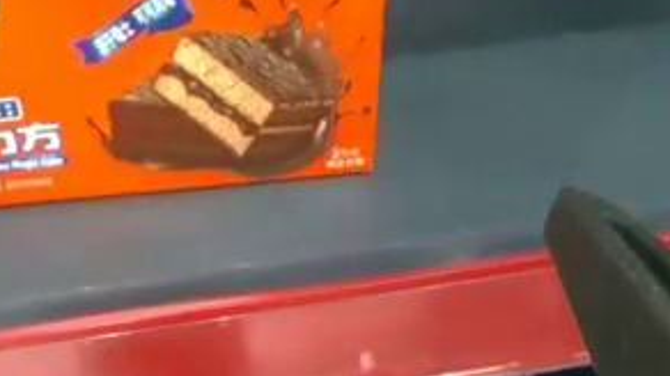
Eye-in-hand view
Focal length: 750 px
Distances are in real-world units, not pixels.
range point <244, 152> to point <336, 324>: 71 millimetres
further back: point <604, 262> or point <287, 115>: point <287, 115>
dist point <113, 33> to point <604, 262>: 174 millimetres
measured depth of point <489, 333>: 255 millimetres
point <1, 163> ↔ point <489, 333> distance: 175 millimetres
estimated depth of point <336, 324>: 241 millimetres
